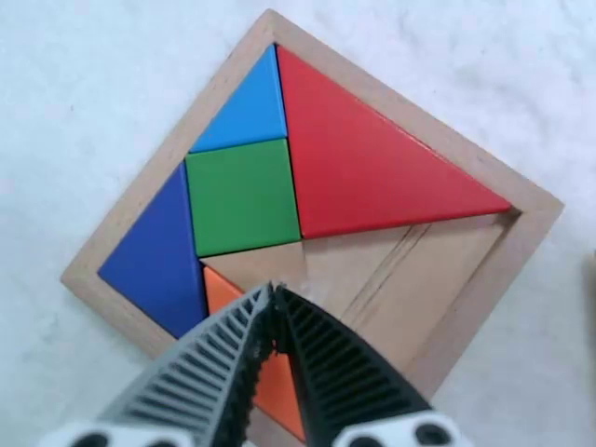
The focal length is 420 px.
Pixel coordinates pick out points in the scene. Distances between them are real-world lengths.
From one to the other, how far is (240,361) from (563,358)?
0.107 metres

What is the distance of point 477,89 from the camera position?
0.490ft

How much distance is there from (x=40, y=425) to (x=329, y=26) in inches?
6.91

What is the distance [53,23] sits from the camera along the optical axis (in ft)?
0.544

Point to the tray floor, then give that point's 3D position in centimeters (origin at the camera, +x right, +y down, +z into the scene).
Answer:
(409, 279), at (3.7, 1.8, 14.1)

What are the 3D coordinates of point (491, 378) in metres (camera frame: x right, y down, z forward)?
(0.062, 0.050, 0.136)

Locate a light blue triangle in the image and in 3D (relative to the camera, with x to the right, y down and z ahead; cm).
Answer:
[246,107], at (-1.8, -4.0, 14.4)

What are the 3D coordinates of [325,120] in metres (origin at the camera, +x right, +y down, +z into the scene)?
(0.009, -0.036, 0.143)

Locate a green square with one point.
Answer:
(244, 196)

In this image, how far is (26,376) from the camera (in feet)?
0.485

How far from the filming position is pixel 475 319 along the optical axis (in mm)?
138

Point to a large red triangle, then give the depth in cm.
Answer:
(372, 159), 14.0 cm

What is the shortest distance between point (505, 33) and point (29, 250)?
0.189 metres

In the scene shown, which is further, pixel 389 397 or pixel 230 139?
pixel 230 139

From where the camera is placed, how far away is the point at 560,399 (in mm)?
134

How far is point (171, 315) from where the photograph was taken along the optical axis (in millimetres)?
138

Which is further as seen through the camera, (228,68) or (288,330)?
(228,68)

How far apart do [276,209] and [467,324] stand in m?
0.073

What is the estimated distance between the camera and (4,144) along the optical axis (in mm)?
160

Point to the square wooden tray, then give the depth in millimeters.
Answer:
(521,233), 138 millimeters

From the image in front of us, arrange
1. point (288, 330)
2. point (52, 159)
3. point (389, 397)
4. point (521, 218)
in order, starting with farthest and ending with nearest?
point (52, 159)
point (521, 218)
point (288, 330)
point (389, 397)

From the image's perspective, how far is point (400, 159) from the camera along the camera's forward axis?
14.0cm
